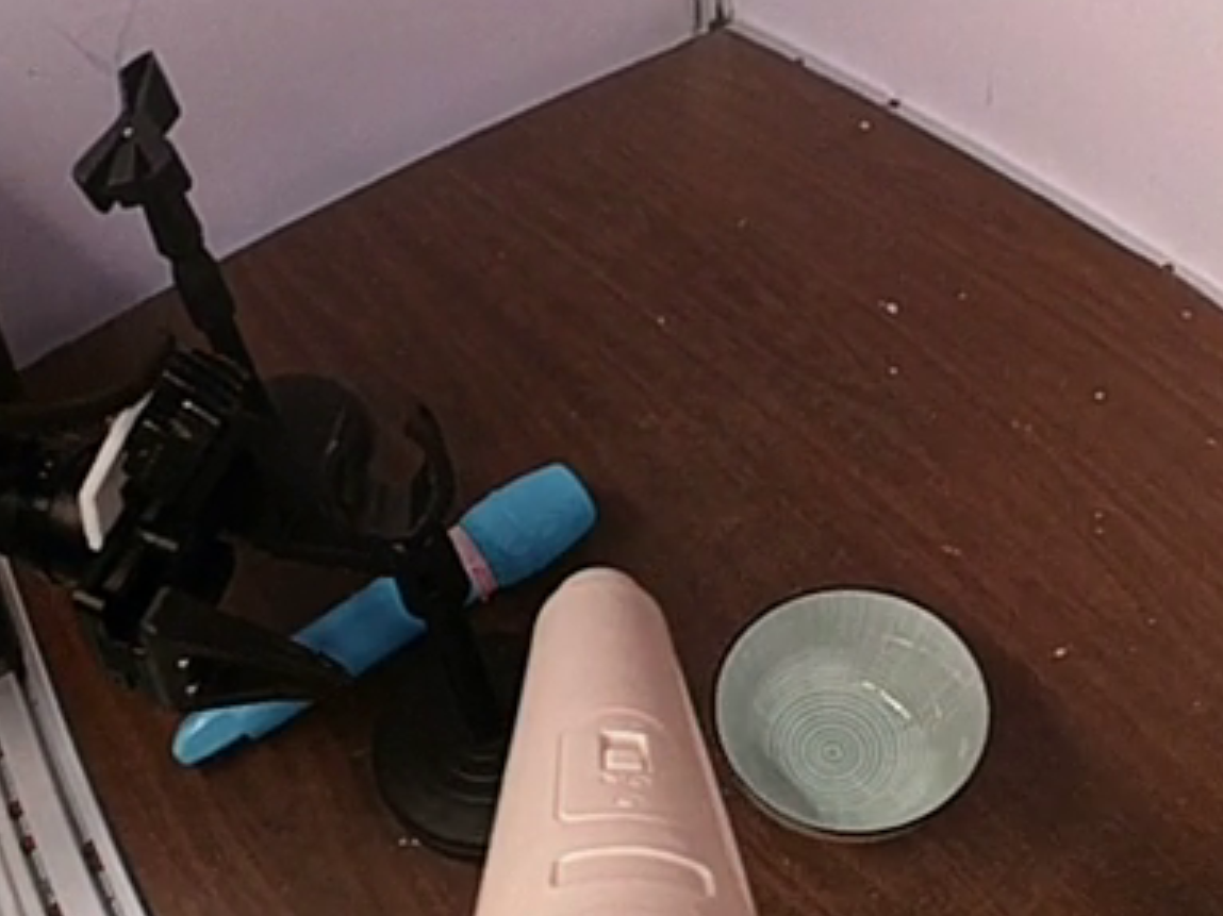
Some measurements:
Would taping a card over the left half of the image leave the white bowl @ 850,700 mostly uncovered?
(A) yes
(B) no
A

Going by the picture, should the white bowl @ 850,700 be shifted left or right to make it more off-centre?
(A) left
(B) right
B

